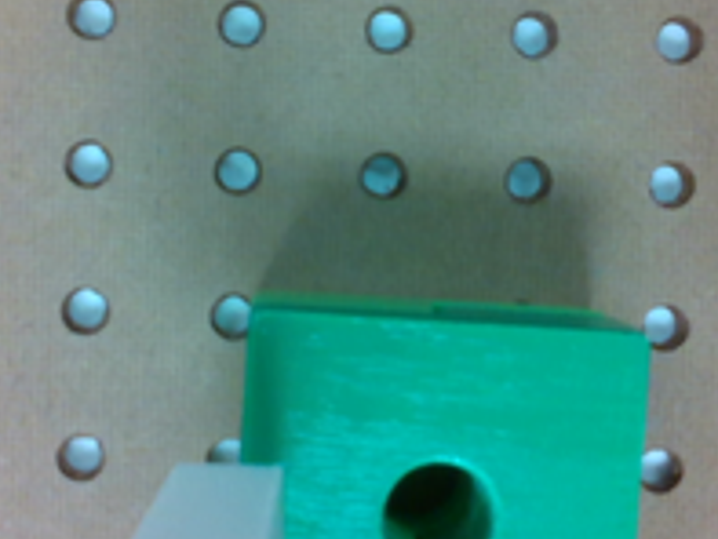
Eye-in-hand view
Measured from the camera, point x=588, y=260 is 197 mm away.
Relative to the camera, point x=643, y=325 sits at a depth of 199 mm.
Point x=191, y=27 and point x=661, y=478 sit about 114 mm from each other.
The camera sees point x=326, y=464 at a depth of 166 mm.
